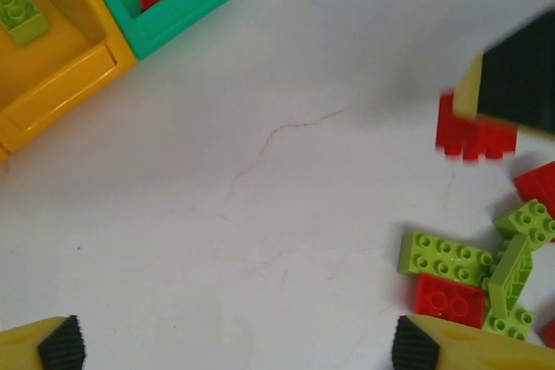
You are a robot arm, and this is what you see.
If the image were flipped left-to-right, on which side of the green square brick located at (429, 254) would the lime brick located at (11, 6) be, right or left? Right
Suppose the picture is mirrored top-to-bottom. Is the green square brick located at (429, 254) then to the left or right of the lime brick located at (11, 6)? Right
